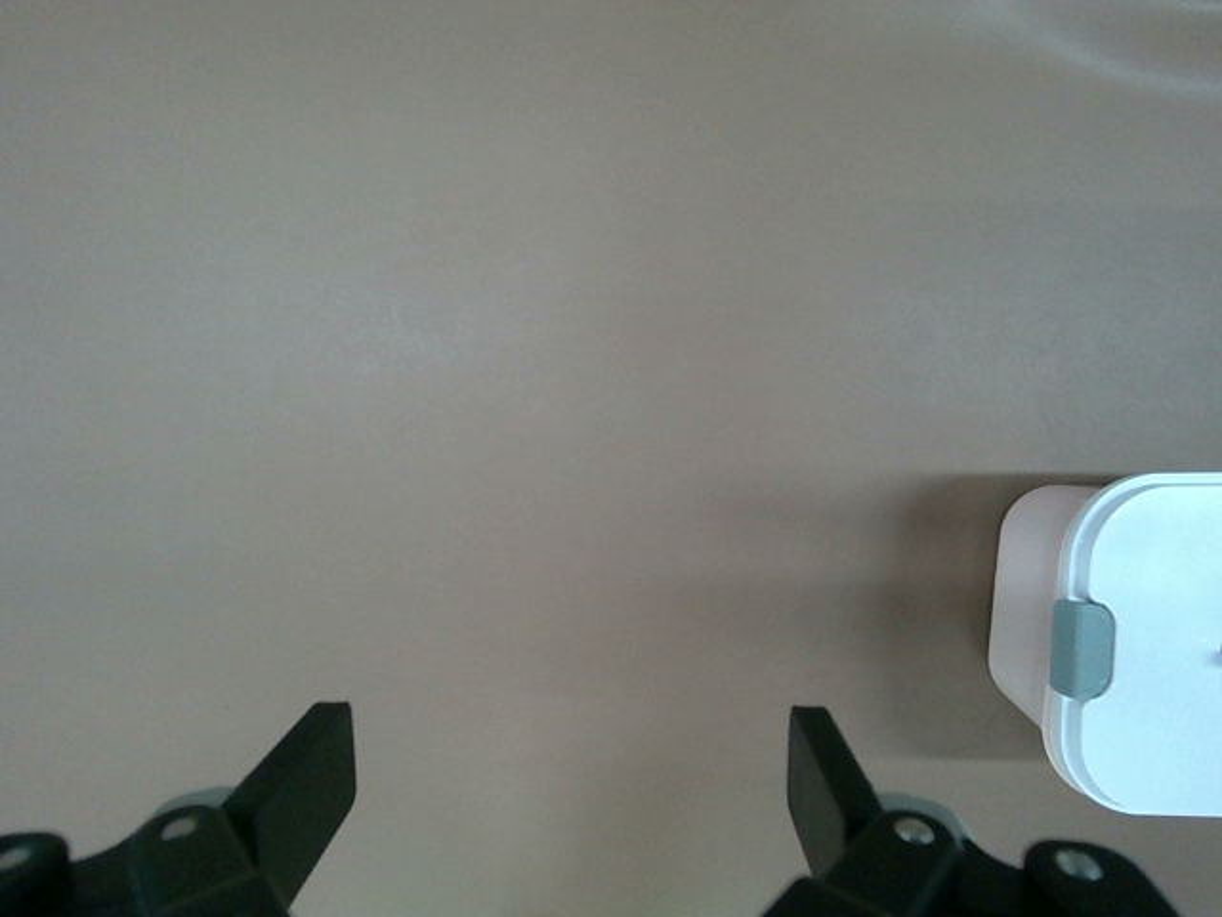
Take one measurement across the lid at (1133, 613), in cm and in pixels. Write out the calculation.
Physical size ≈ 23.2 cm
Edge pixels: (1133, 478), (1133, 810)
Size in the image = 810 - 478 = 332 px
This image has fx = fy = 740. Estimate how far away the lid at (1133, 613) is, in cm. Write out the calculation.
Distance from the camera = focal length · physical size / size in the image = 740 · 23.2 / 332 = 51.7 cm
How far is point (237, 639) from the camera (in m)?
0.648
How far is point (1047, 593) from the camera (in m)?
0.541
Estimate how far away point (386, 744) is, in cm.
65.9
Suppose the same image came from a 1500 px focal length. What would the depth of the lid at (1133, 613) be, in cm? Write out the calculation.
Distance from the camera = focal length · physical size / size in the image = 1500 · 23.2 / 332 = 104.8 cm
